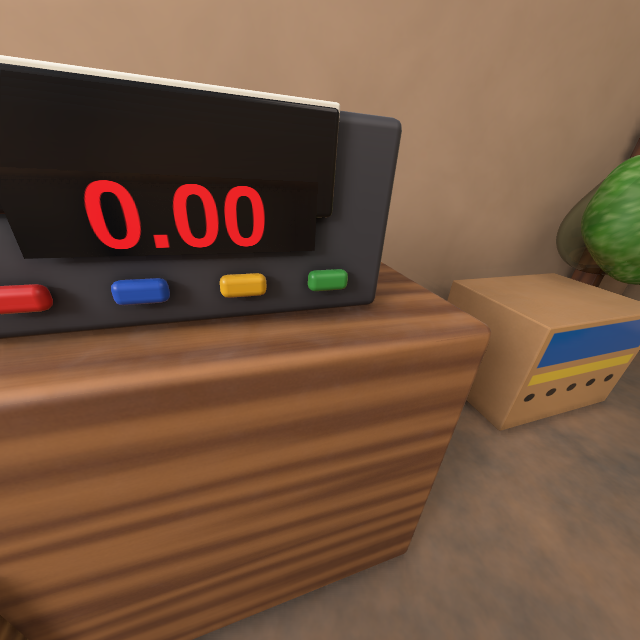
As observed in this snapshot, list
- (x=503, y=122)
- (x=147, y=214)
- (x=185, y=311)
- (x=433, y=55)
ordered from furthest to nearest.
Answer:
(x=503, y=122) → (x=433, y=55) → (x=185, y=311) → (x=147, y=214)

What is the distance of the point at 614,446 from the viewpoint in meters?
0.94

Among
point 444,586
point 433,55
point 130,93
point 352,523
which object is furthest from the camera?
point 433,55

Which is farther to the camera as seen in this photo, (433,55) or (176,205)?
(433,55)

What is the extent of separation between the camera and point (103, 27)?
60.6 cm

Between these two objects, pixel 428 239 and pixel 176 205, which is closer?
pixel 176 205

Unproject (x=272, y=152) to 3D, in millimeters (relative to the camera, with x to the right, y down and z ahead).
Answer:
(-44, -156, 268)

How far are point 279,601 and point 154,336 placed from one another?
1.870ft

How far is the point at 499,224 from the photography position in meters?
1.18

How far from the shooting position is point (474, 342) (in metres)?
0.37

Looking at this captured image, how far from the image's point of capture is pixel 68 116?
215 millimetres

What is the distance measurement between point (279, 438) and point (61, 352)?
0.23 metres

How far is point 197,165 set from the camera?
25.5cm

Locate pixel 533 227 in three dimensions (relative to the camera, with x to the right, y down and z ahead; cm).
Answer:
(92.6, -40.1, 125.1)

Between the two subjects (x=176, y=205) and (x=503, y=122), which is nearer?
(x=176, y=205)

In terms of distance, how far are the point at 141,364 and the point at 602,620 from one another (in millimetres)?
948

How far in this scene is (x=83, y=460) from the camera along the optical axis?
26.5 cm

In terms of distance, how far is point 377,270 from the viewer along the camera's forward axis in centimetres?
37.9

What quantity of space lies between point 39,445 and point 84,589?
0.25 meters

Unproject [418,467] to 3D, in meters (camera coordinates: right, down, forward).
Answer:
(0.161, 0.241, 0.472)

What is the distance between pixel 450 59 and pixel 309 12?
0.43 meters

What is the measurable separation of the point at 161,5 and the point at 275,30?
245mm

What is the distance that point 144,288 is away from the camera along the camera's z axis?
282 mm
